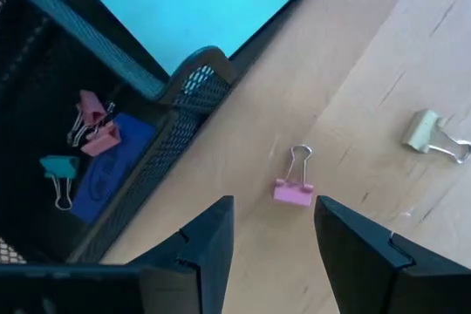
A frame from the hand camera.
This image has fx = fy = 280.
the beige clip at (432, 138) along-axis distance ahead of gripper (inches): 0.6
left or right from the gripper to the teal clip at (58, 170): left
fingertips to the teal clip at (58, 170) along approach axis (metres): 0.020
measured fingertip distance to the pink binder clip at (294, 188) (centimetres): 1.9
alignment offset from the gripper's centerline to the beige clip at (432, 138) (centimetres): right 6.9; up 2.4
